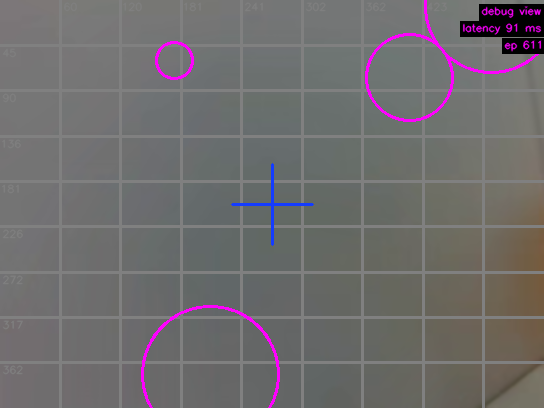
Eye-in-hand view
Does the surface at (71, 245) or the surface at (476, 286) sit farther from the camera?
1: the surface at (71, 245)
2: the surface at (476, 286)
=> 2
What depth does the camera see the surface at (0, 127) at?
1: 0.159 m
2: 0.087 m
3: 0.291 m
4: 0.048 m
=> 3
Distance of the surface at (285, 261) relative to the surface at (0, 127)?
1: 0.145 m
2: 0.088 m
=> 1
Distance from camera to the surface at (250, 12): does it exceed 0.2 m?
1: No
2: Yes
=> 2
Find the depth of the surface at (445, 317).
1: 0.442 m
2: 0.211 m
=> 1
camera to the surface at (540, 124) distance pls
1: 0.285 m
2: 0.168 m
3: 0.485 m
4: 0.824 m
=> 3
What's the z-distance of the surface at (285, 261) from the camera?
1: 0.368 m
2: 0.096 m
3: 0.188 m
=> 1
